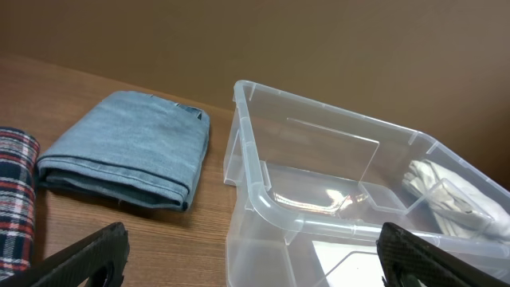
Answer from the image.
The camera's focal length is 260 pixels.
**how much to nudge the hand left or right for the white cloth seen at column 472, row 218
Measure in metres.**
Right 0.315 metres.

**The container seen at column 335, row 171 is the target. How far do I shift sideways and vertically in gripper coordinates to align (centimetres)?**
Right 15.5 centimetres, then down 19.7 centimetres.

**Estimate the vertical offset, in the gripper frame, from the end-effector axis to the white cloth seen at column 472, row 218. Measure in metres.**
Down 0.188 metres.

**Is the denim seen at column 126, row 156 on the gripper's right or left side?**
Left.

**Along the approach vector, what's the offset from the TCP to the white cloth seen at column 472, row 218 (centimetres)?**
21.7 centimetres.

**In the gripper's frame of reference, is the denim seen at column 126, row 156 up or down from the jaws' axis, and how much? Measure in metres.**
Down 0.072 metres.

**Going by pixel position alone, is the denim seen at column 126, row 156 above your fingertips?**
Yes.

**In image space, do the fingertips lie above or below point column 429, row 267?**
Above.

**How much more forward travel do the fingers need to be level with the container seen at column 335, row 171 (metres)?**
0.357 metres.

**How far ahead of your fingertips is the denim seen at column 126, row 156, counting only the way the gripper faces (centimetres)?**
19.1 centimetres.

